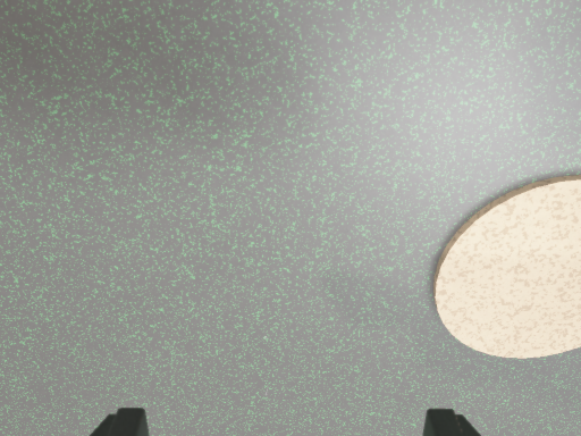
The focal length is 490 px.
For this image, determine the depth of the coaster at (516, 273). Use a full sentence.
From where the picture was taken, the coaster at (516, 273) is about 219 mm away.
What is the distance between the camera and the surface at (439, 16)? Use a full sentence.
The depth of the surface at (439, 16) is 165 mm.
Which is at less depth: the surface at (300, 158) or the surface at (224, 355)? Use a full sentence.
The nearer to the camera, of the surface at (300, 158) and the surface at (224, 355), is the surface at (300, 158).
